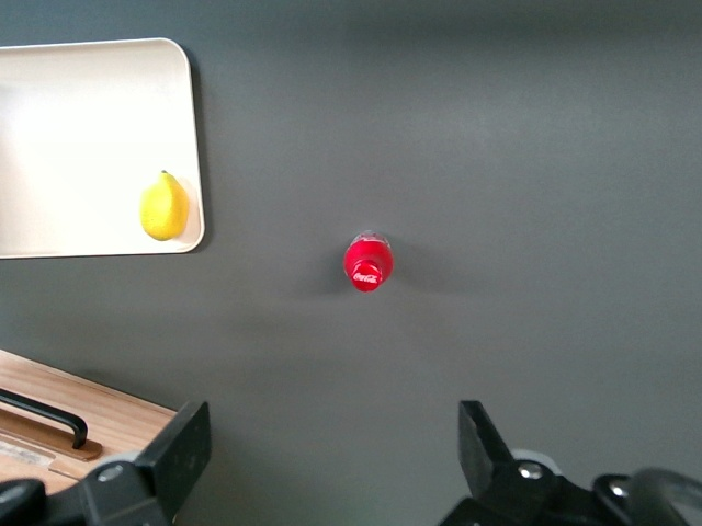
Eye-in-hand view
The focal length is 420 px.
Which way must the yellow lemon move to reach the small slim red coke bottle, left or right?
Right.
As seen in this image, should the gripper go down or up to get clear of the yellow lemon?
Down.
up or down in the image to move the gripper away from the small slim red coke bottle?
Down.
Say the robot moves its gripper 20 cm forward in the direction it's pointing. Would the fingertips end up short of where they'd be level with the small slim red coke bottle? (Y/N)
Y.
